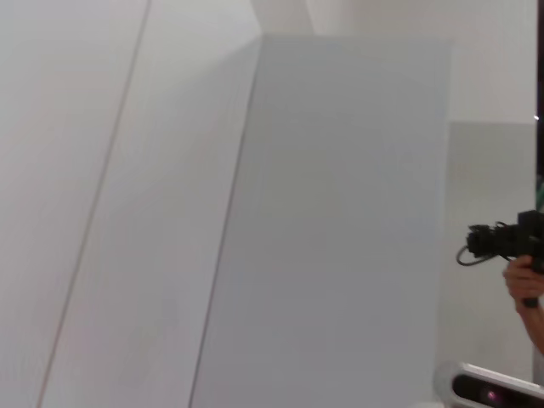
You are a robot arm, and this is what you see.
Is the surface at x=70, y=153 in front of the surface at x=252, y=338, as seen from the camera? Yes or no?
Yes

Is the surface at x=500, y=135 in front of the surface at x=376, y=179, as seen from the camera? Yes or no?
No

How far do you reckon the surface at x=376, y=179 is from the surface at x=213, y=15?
Just about 37.8 centimeters.

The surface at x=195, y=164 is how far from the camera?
Close to 81.4 centimeters.

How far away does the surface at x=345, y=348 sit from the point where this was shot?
Close to 85.6 centimeters.

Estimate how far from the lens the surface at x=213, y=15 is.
Looks like 79.3 centimeters.

